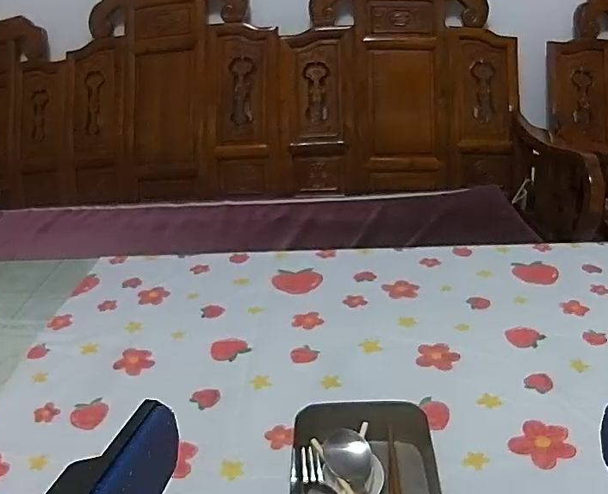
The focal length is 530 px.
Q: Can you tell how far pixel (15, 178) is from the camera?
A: The camera is separated from pixel (15, 178) by 163.0 centimeters.
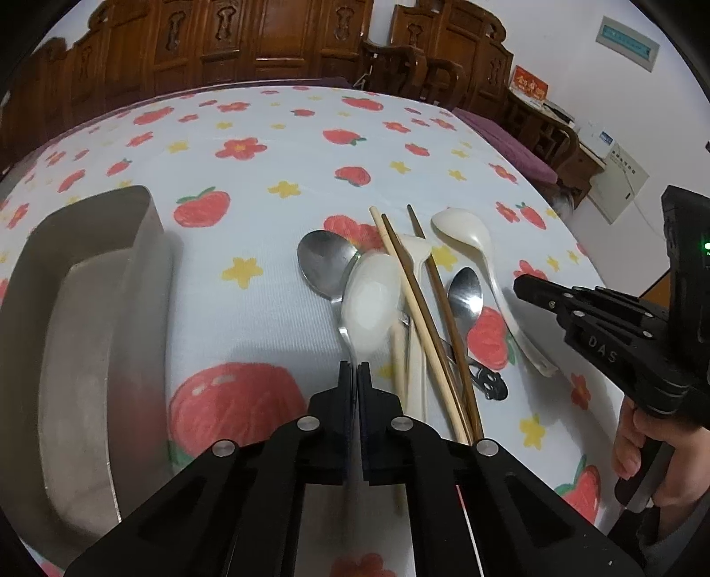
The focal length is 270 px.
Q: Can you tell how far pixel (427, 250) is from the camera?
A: The camera is separated from pixel (427, 250) by 18.0 centimeters.
